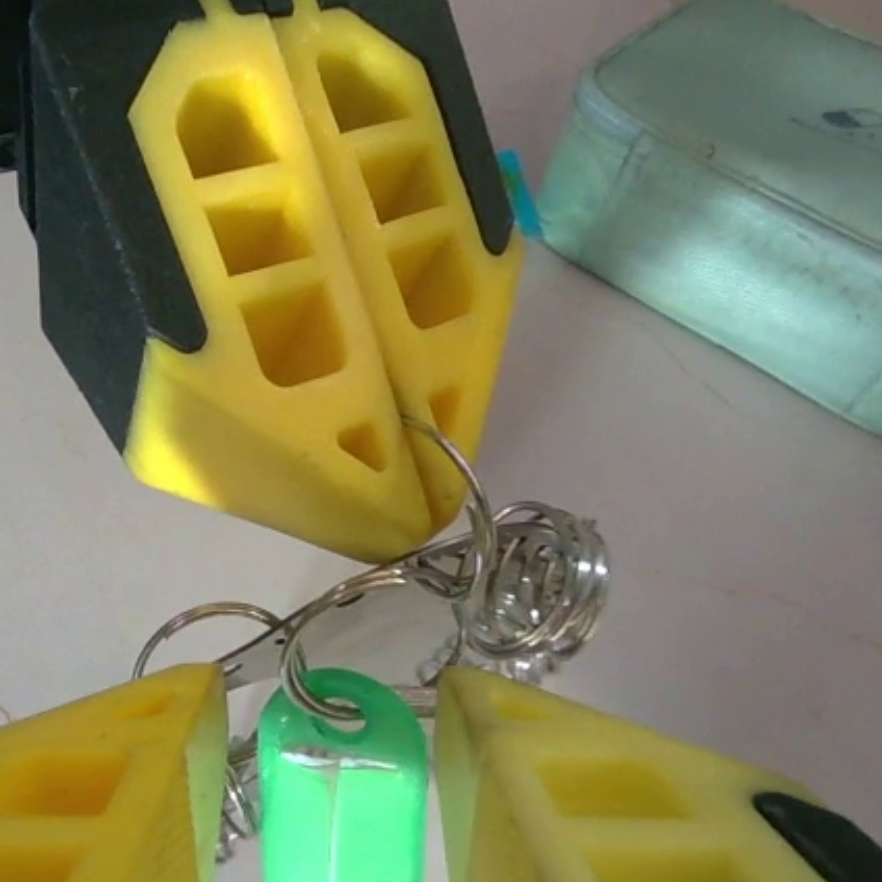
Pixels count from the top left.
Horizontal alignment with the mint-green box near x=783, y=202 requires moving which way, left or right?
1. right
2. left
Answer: 1
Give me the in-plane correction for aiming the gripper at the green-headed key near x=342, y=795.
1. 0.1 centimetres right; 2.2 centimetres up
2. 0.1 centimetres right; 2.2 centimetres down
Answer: 2
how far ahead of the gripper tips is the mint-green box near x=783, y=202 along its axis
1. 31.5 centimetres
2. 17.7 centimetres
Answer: 1
